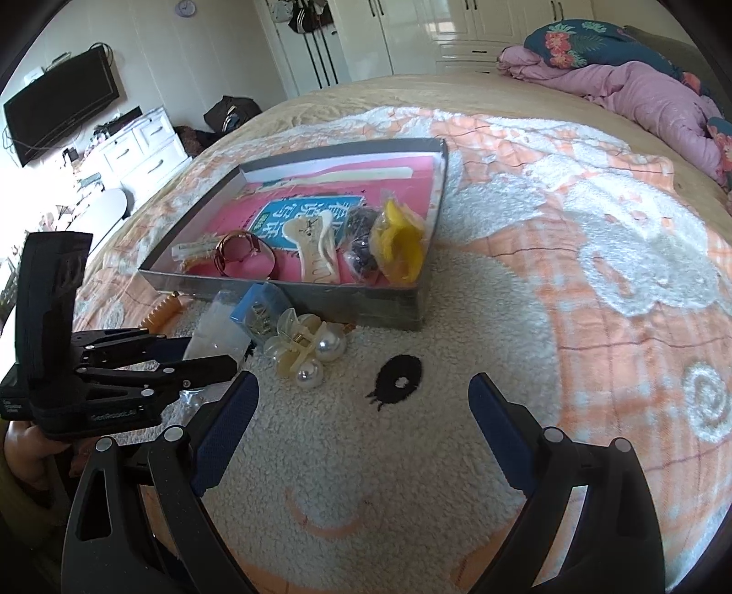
Checking the spot at pixel (325, 461) against the spot at pixel (361, 252), the one with less depth is the spot at pixel (325, 461).
Along the camera's viewing axis, the spot at pixel (492, 258) is 182 mm out.
The spot at pixel (253, 167) has a depth from the camera of 361 mm.
The range from the camera to the spot at pixel (285, 252) is 243 mm.
The image puts the spot at pixel (233, 480) at a depth of 119 mm.
Measured point to point, the spot at pixel (285, 252) and the spot at pixel (233, 480) are 189 mm apart.
The distance from the camera to the spot at pixel (585, 408) is 100 mm.
